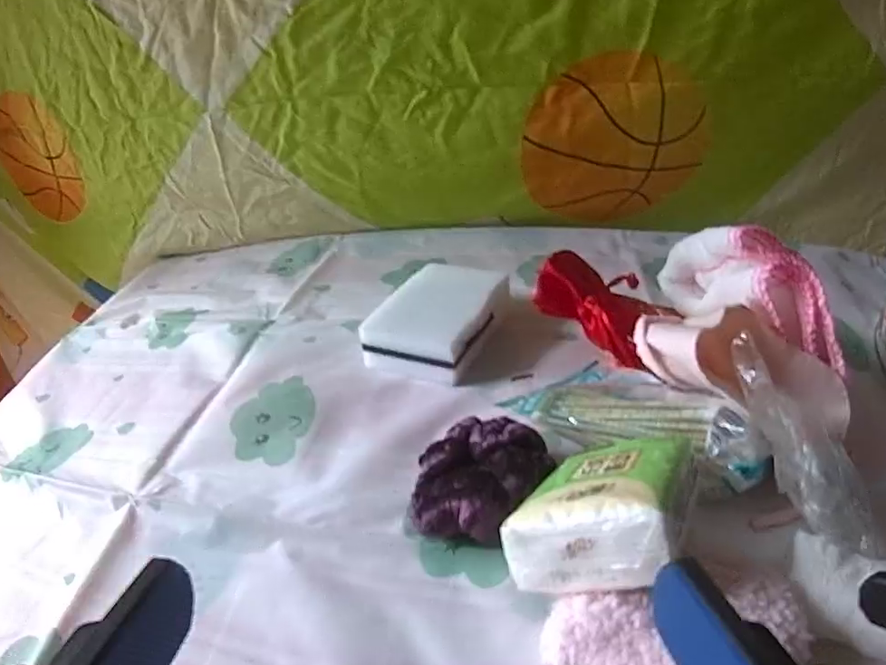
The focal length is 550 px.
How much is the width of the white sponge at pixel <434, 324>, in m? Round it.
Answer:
Roughly 0.07 m.
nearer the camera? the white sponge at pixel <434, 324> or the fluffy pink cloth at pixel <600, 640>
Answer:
The fluffy pink cloth is closer.
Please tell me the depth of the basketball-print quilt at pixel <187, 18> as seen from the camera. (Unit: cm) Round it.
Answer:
Somewhere near 33 cm.
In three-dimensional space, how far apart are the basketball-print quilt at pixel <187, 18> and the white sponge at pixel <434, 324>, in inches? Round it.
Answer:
Just about 13 in.
